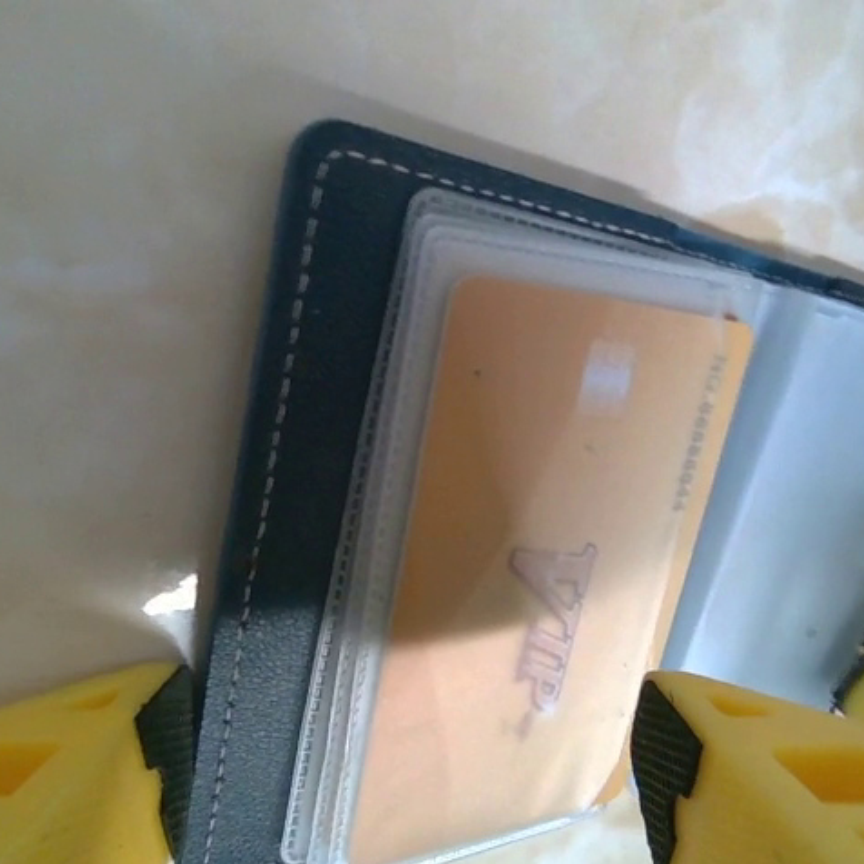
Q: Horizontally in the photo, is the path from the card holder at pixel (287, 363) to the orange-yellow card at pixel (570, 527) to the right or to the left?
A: Right
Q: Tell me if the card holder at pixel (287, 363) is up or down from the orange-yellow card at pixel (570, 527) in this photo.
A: Up
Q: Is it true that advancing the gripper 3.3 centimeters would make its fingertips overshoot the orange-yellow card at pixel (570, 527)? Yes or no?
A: Yes
